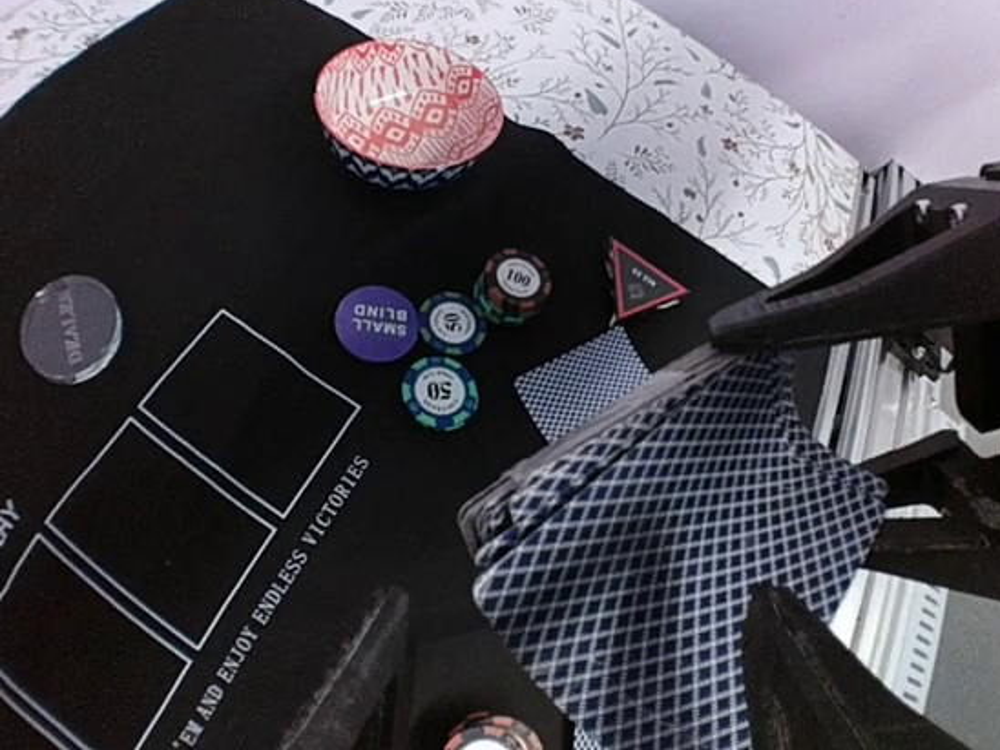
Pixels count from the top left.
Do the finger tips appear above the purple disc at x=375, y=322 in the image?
no
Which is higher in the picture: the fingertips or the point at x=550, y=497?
the point at x=550, y=497
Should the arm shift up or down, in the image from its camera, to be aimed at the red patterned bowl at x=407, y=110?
up
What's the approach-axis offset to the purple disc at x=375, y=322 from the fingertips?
0.228 m
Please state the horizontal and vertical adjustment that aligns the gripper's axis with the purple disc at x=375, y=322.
left 0.112 m, then down 0.062 m
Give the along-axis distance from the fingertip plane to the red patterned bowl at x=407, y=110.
0.355 m
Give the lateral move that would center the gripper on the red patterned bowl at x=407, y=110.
left 0.118 m
